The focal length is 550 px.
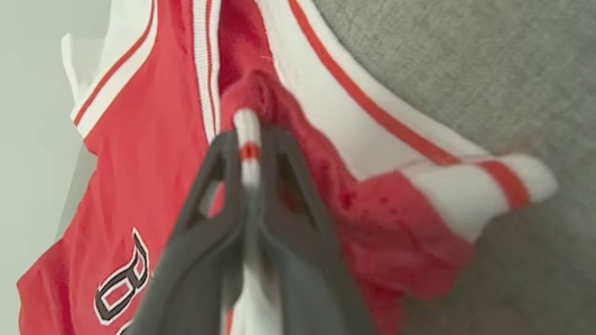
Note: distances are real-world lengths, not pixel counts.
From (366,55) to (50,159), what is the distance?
630 millimetres

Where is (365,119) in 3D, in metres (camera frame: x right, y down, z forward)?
(0.016, -0.012, 0.135)

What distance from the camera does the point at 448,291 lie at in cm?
12.0

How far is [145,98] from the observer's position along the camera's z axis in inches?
9.50

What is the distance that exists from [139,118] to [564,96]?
0.605ft

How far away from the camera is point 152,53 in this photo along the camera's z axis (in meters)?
0.24

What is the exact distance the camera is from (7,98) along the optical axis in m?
0.59

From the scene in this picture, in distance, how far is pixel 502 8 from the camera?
0.358 feet

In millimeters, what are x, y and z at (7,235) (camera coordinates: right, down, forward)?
(-398, 96, 733)

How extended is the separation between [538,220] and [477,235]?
11 millimetres

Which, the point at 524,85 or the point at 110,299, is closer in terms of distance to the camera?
the point at 524,85

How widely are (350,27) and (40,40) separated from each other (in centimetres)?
51.5

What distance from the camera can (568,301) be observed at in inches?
4.12

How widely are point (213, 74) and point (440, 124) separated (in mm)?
81

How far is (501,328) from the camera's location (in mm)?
114

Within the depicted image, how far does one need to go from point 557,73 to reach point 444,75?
0.076 feet

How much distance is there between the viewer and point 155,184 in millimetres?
233

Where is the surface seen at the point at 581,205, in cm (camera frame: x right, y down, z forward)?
(4.8, 0.6, 10.1)

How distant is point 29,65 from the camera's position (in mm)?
571
